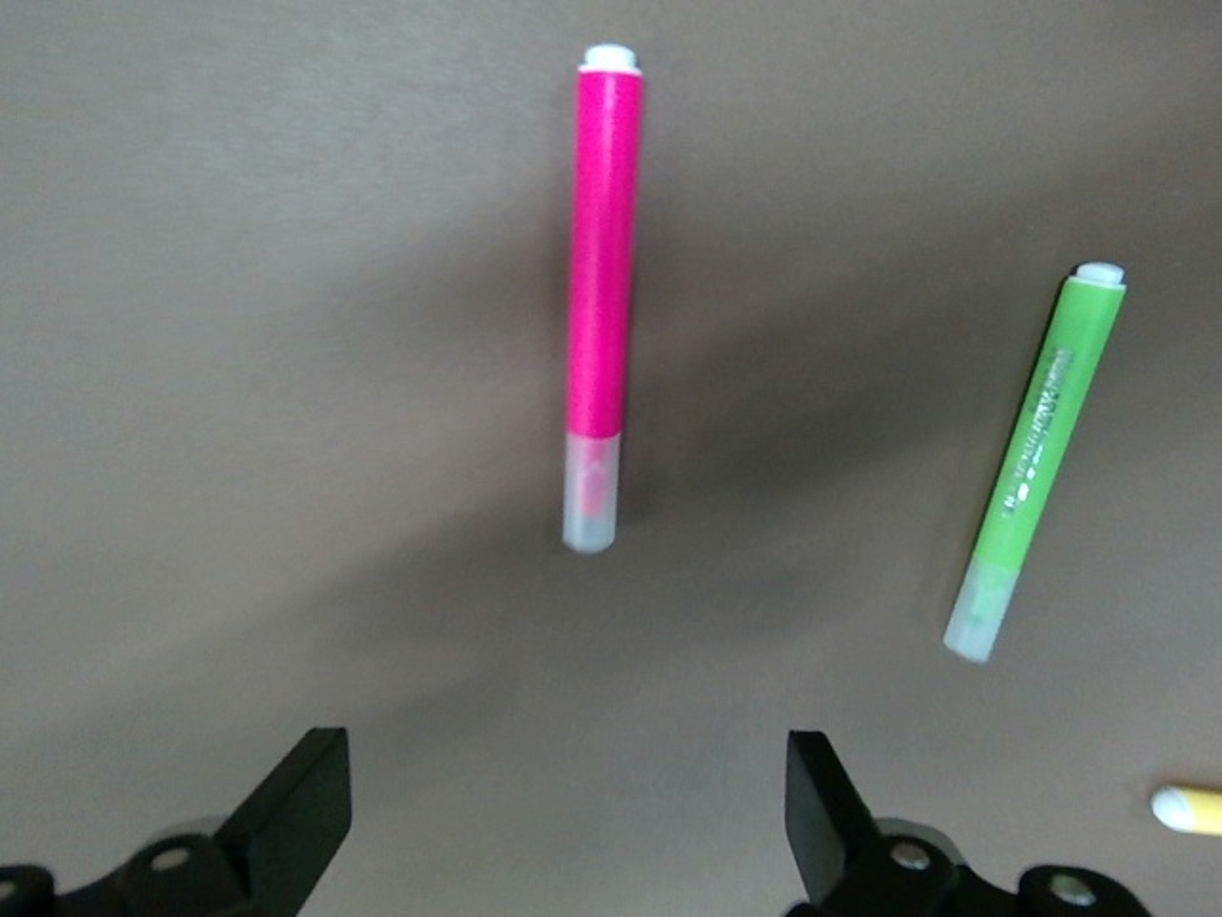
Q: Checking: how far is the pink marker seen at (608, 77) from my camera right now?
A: Maybe 17.2 centimetres.
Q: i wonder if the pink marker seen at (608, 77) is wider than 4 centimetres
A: No.
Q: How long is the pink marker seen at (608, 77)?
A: 13.4 centimetres or so.
